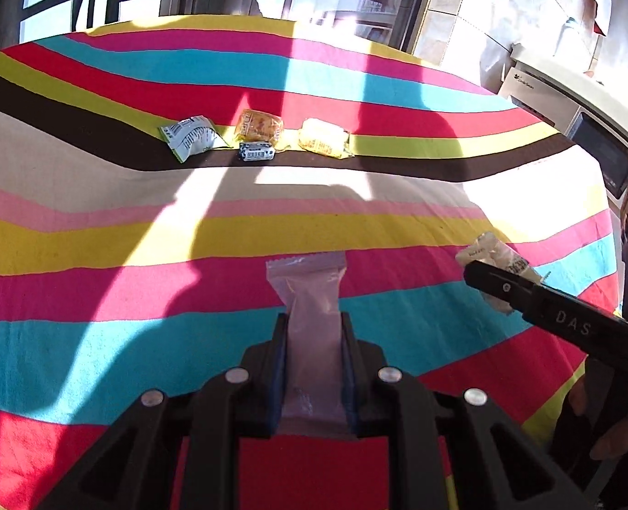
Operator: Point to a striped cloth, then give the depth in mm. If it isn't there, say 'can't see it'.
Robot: x=407, y=236, 248 mm
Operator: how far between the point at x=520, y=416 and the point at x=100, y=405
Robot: About 259 mm
